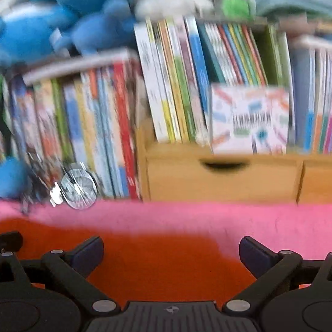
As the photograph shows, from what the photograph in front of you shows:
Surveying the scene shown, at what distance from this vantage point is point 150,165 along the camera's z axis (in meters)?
0.325

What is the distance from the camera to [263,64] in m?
0.322

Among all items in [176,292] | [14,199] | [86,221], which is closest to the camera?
[176,292]

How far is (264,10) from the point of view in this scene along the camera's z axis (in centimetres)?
30.0

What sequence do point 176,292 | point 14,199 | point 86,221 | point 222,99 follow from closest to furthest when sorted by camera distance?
point 176,292
point 222,99
point 86,221
point 14,199

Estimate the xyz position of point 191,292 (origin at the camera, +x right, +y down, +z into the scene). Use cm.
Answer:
(2.5, 12.5, 20.2)

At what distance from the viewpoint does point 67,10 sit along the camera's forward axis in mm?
288

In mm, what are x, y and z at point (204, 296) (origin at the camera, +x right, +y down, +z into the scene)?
(37, 127, 195)

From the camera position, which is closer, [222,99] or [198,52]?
[222,99]

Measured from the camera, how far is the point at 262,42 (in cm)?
30.8

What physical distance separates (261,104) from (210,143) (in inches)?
3.57

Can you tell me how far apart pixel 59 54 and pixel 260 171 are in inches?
14.39

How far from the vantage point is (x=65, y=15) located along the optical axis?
29.0 centimetres

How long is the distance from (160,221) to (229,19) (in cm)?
33.3

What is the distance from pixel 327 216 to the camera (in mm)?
277

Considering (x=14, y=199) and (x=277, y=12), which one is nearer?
(x=277, y=12)

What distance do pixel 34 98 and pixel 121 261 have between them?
30.5 centimetres

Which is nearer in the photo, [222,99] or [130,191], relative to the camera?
[222,99]

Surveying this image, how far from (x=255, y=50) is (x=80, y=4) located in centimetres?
29.0

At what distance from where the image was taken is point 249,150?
0.302m

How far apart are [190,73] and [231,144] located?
132 millimetres

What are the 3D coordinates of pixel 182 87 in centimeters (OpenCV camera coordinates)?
(2.6, -12.5, 34.8)

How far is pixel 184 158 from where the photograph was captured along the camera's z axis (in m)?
0.318
